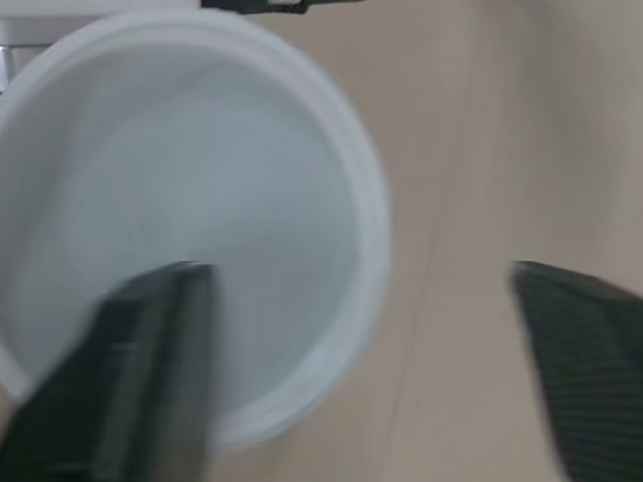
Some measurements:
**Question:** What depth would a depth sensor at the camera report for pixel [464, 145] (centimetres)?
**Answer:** 32.2 centimeters

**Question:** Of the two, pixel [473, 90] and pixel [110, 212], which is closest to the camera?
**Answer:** pixel [110, 212]

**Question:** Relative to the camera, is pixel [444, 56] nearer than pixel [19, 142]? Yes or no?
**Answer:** no

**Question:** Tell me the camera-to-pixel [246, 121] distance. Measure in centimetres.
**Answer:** 9.7 centimeters

